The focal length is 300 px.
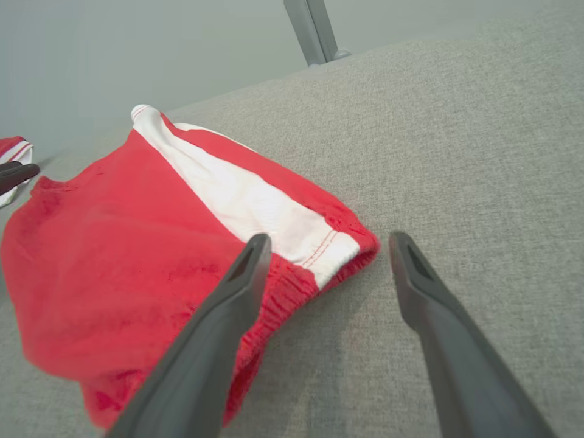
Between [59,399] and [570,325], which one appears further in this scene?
[59,399]

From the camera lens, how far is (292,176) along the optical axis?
0.606 ft

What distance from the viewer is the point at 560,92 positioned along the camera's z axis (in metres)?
0.153

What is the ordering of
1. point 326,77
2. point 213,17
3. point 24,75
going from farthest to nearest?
point 24,75
point 213,17
point 326,77

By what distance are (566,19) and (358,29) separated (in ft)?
1.354

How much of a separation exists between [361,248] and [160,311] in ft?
0.351

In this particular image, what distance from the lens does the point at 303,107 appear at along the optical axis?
9.72 inches

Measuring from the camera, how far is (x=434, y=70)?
0.694ft

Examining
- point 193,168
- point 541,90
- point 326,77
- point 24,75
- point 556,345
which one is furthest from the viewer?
point 24,75

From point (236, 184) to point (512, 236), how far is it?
0.501ft

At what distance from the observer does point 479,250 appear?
0.119 m

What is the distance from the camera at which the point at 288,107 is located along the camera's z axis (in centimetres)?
25.7

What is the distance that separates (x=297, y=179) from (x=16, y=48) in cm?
85.4

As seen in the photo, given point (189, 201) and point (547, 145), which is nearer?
point (547, 145)

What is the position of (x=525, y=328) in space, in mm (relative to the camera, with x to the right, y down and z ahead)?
(83, 39, 98)

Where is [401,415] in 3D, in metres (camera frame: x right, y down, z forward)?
(0.038, 0.069, 0.100)

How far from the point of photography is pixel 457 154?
153mm

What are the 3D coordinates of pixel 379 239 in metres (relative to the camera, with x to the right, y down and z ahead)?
(0.042, 0.010, 0.141)

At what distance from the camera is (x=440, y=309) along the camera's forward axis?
0.231ft

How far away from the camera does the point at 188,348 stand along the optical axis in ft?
0.216

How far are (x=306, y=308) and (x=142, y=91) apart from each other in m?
0.753

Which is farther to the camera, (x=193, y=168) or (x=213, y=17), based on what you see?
(x=213, y=17)

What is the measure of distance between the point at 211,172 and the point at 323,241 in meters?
0.111
